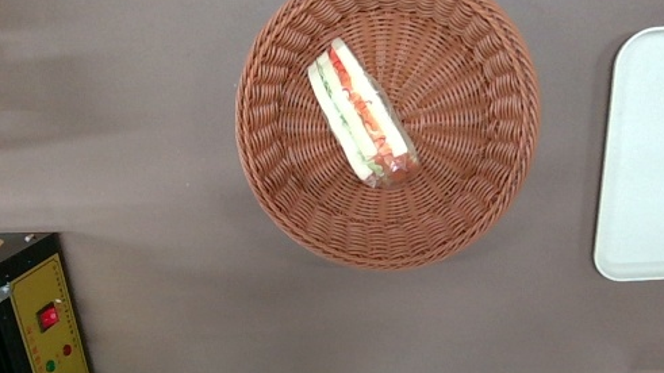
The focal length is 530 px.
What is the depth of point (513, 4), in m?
0.51
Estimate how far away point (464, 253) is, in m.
0.61
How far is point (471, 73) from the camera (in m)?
0.52
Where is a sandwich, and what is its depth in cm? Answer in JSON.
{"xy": [360, 114], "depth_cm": 46.6}
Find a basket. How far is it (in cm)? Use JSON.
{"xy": [478, 188], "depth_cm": 55.2}
